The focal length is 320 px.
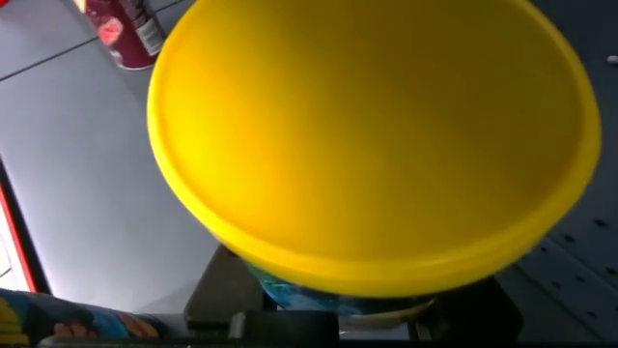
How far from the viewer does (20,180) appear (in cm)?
30.4

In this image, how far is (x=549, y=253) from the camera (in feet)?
0.68

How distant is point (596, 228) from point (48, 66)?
557 millimetres

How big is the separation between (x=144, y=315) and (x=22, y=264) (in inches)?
4.80

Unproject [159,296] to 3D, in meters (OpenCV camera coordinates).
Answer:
(-0.109, 0.090, 0.239)

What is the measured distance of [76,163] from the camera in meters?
0.31

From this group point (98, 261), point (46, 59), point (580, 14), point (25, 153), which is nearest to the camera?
point (580, 14)

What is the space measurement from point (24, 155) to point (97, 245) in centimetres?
14.5

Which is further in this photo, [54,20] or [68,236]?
[54,20]

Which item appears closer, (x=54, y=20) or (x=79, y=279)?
(x=79, y=279)

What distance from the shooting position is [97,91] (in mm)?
366

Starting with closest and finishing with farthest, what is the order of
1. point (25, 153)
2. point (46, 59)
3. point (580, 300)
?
1. point (580, 300)
2. point (25, 153)
3. point (46, 59)

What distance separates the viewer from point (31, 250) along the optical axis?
0.871 feet

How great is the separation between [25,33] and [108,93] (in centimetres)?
20.5

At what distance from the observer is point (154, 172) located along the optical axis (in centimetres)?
30.1

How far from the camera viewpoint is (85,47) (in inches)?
16.22

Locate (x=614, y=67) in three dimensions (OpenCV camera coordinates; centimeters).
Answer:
(13.0, -4.6, 13.2)

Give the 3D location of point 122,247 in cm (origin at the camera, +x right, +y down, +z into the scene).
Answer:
(-15.1, 5.9, 26.2)

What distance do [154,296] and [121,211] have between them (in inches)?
3.45

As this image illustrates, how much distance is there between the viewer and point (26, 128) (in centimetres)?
34.0

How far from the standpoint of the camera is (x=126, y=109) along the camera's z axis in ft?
1.14

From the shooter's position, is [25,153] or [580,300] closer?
[580,300]
